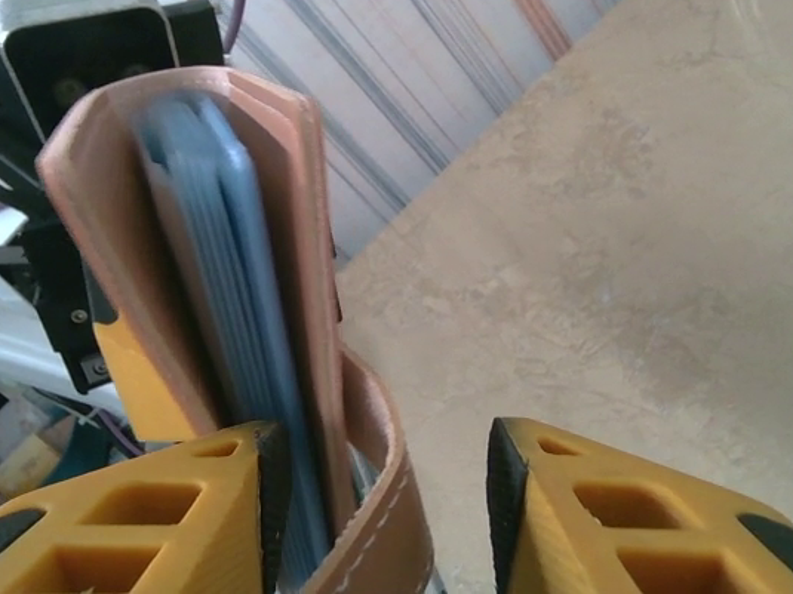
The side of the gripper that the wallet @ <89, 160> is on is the left.
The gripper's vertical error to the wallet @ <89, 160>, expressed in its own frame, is 4.8 centimeters up.
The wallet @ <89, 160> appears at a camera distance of 7.2 centimeters.
